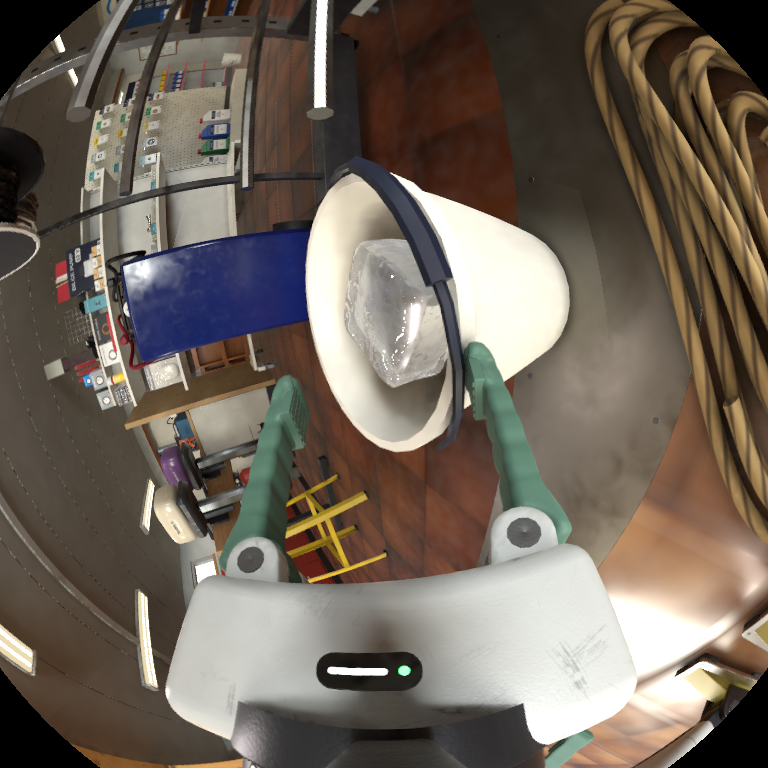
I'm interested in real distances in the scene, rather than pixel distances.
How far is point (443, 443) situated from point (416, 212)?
173mm

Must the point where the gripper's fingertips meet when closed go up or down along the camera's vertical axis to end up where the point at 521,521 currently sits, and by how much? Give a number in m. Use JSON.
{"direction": "down", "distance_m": 0.037}

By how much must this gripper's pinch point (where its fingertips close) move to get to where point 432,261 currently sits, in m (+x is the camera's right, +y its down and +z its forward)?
(0.026, -0.063, -0.038)

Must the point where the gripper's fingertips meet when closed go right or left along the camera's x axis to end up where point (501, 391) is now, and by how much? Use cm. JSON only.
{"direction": "right", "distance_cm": 5.4}

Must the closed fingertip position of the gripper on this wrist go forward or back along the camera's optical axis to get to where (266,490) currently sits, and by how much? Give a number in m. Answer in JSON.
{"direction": "back", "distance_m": 0.079}

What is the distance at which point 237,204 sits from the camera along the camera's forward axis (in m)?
2.110

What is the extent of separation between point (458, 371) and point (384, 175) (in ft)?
0.421

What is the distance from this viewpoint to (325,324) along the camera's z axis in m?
0.391

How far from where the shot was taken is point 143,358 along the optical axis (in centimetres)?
60.0

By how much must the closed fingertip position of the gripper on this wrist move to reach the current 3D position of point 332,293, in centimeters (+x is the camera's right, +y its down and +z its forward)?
(-7.1, -12.5, 20.6)

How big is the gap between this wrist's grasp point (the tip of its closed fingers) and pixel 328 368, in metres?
0.224

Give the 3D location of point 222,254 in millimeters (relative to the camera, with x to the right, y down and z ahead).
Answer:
(-428, -343, 626)

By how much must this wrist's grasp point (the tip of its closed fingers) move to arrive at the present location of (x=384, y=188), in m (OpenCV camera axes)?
(0.001, -0.114, -0.034)

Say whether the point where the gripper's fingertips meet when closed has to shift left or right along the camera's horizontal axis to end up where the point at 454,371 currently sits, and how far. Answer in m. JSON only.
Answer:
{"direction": "right", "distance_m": 0.042}

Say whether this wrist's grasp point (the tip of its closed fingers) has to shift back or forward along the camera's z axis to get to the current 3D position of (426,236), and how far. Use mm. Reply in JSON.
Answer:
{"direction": "back", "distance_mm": 41}

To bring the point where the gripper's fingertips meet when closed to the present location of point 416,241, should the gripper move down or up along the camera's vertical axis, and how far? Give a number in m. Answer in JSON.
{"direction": "up", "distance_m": 0.074}

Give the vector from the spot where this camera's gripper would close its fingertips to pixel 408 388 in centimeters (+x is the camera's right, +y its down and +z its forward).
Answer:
(3.4, 0.7, 21.2)

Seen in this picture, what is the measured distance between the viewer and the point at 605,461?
12.66 inches

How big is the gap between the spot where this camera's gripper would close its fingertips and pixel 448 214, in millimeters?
134
